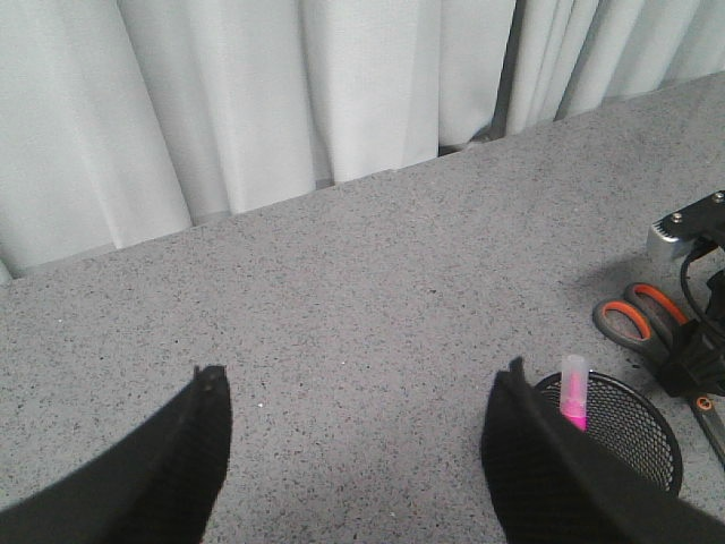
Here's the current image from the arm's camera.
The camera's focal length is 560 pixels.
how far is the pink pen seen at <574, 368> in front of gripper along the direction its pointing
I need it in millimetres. 191
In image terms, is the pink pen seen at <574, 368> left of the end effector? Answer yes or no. No
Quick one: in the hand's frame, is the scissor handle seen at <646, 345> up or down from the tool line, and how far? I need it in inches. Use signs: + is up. -6.7
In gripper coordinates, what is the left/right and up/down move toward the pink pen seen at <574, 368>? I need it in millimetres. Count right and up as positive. (+130, -113)
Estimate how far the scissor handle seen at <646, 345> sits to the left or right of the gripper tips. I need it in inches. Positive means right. +9.6
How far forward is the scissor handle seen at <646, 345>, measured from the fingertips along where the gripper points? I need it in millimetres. 315
